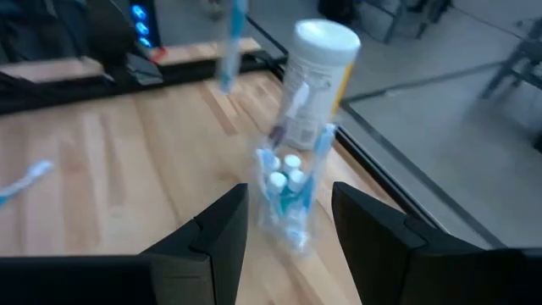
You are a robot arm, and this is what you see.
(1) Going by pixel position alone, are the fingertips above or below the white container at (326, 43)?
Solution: Below
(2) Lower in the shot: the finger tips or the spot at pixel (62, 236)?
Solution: The spot at pixel (62, 236)
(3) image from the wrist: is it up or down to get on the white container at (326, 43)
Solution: Up
